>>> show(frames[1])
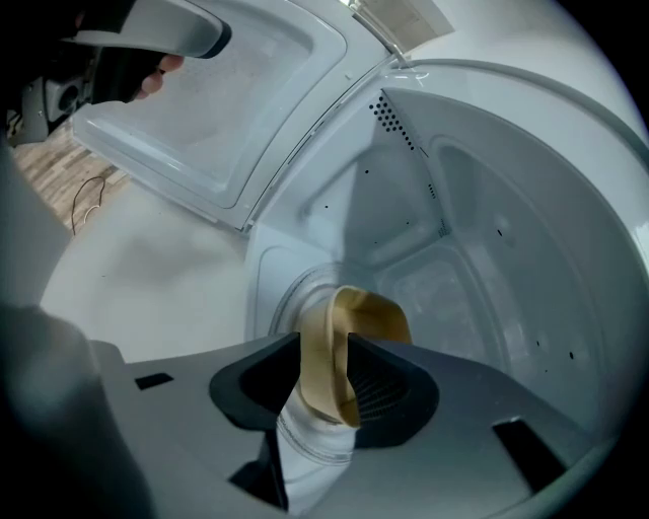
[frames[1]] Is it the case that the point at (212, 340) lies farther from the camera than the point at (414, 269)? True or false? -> false
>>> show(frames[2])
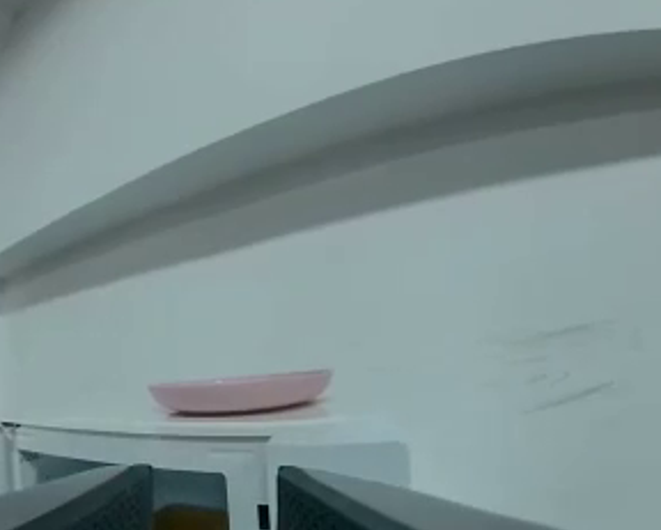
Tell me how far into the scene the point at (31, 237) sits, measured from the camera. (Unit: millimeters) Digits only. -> 751
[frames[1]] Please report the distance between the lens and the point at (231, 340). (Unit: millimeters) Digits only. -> 134
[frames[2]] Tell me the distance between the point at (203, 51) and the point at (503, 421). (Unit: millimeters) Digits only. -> 933
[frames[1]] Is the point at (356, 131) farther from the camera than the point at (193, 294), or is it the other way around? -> point at (193, 294)
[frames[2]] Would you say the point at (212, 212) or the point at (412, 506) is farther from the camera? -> point at (212, 212)
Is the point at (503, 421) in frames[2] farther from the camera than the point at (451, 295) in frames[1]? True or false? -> true
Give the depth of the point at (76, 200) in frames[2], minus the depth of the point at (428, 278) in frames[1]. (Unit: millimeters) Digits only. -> 431
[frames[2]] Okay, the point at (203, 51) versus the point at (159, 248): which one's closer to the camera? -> point at (203, 51)
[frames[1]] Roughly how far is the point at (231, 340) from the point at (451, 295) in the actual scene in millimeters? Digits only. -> 338
